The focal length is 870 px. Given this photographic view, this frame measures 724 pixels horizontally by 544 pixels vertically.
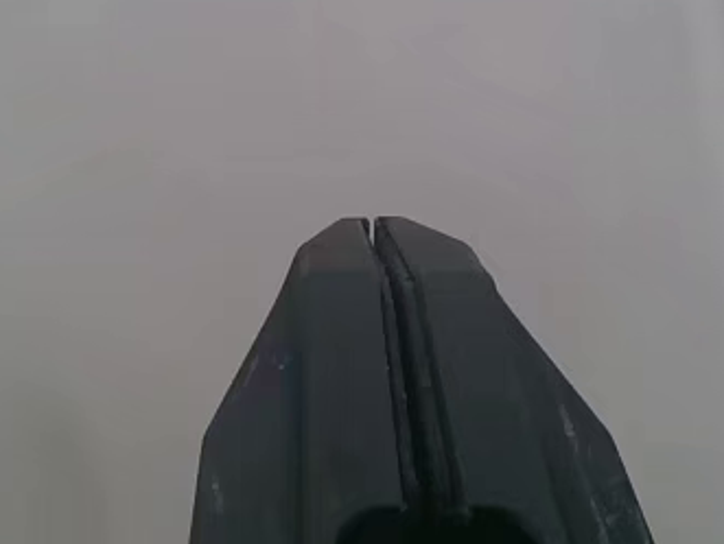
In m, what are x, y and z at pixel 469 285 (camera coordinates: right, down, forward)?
(0.009, 0.001, 0.077)

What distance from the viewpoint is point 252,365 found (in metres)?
0.07

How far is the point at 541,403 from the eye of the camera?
68 mm

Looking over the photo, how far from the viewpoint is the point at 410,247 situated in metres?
0.08

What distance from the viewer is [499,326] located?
0.07m

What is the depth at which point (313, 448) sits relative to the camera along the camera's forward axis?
0.06 meters

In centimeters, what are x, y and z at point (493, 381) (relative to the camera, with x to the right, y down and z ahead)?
(1.0, 0.8, 6.8)

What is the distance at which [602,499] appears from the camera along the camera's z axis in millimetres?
64

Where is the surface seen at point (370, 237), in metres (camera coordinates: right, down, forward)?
(0.001, -0.004, 0.090)

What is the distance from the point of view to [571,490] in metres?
0.06

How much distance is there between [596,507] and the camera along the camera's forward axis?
0.208ft

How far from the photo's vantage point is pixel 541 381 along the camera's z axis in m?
0.07
